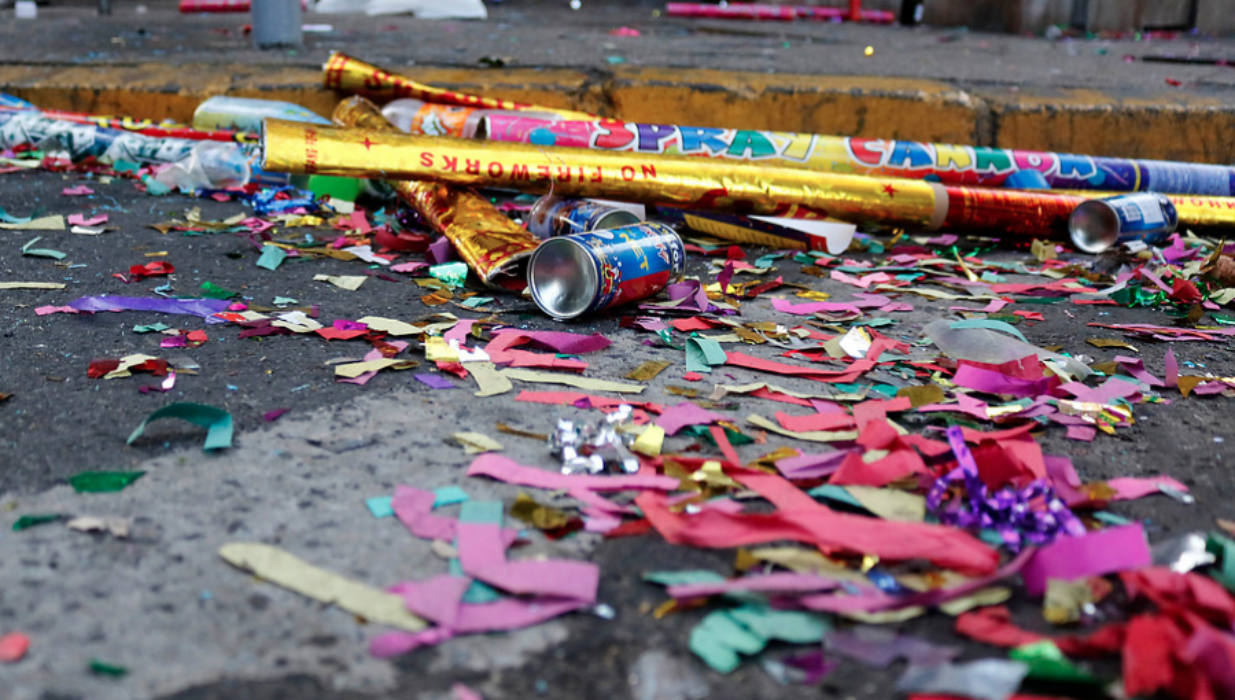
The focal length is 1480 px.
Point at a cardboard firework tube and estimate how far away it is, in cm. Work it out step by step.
Pixel: (408, 88)
Opposite edges: (323, 72), (594, 118)
Apparent span = √((594 − 323)² + (118 − 72)²) = 275 px
Actual span ≈ 20.4 cm
Depth = focal length × actual span ÷ apparent span = 1480 × 20.4 ÷ 275 = 109.8 cm
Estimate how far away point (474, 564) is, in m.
0.558
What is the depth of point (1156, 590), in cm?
54.7
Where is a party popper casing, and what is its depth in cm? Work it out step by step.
Pixel: (454, 210)
Opposite edges: (339, 103), (520, 276)
Apparent span = √((520 − 339)² + (276 − 103)²) = 250 px
Actual span ≈ 14.6 cm
Depth = focal length × actual span ÷ apparent span = 1480 × 14.6 ÷ 250 = 86.4 cm
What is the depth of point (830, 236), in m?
0.930
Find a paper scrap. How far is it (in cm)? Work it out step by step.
Pixel: (320, 584)
Opposite edges: (221, 548), (424, 625)
Apparent span = √((424 − 221)² + (625 − 548)²) = 217 px
Actual span ≈ 8.1 cm
Depth = focal length × actual span ÷ apparent span = 1480 × 8.1 ÷ 217 = 55.2 cm
